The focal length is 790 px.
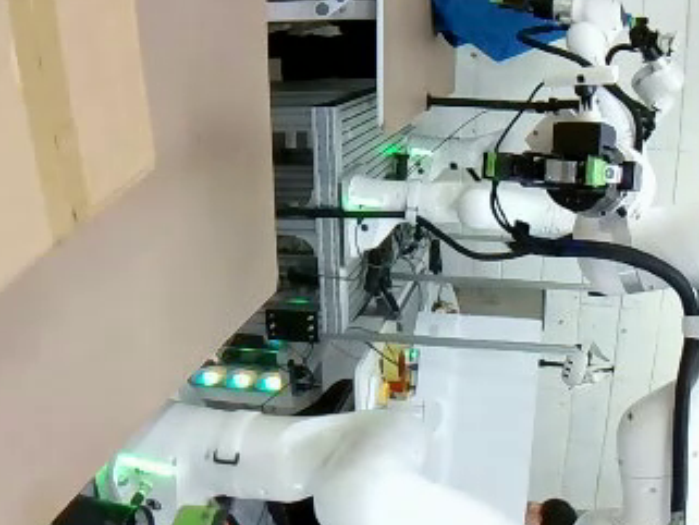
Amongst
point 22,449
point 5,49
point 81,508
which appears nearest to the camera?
point 5,49

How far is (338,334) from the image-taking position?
2.01 metres

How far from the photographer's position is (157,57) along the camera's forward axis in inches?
30.53

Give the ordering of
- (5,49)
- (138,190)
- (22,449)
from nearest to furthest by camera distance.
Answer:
(5,49), (22,449), (138,190)

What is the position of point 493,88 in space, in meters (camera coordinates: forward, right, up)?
(3.036, 0.559, 0.692)

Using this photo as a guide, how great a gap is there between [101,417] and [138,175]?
0.864 ft

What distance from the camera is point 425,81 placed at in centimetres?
217.0

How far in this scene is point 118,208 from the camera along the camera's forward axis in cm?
73.0

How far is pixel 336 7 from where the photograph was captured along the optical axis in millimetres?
1795

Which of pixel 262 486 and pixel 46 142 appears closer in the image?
pixel 46 142

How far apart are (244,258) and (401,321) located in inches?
49.79

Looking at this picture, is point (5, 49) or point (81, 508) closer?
point (5, 49)

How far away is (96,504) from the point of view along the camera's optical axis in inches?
34.83

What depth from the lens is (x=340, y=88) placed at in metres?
2.31

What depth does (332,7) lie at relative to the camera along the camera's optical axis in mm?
1799

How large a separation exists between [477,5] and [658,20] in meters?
1.16

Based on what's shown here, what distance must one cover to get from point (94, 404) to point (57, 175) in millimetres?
298

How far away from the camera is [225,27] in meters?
0.92

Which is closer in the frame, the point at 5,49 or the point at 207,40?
the point at 5,49

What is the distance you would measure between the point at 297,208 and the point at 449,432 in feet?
2.32

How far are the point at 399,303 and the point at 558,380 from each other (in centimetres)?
129.9

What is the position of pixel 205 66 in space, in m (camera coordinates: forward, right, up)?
(0.885, -0.165, 0.227)

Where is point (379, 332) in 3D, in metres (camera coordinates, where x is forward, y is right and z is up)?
(2.001, 0.077, -0.176)
